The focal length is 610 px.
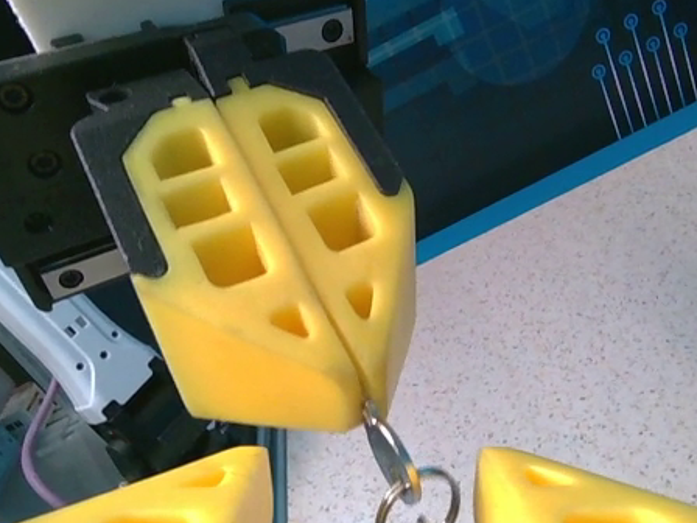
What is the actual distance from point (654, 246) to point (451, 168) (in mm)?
289

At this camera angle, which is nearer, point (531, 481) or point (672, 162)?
point (531, 481)

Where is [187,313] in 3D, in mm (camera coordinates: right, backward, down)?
(-24, -94, 8)

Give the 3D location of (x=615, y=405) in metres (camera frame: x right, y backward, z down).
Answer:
(0.196, -0.442, 0.105)

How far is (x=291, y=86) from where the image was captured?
11.9 cm

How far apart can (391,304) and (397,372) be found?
0.041ft

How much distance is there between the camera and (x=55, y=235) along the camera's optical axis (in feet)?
0.465

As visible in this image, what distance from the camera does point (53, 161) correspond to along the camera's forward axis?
13.0cm

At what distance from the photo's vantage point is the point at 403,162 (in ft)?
2.554

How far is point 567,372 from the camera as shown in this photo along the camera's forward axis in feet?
1.610

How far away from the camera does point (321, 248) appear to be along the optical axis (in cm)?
10.2

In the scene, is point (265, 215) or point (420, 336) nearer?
point (265, 215)

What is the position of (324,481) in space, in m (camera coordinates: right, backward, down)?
(-0.020, -0.518, 0.186)

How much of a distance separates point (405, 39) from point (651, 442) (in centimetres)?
51.2

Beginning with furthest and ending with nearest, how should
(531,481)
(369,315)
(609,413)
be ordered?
1. (609,413)
2. (369,315)
3. (531,481)

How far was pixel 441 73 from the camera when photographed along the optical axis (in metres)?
0.735

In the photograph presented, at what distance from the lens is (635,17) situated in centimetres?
72.6

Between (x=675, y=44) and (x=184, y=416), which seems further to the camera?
(x=675, y=44)

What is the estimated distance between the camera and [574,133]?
782mm

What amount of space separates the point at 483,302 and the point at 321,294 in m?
0.545

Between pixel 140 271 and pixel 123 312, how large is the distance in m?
0.478

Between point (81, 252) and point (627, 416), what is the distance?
0.399 metres

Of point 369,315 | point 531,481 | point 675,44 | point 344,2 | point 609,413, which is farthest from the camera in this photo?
point 675,44
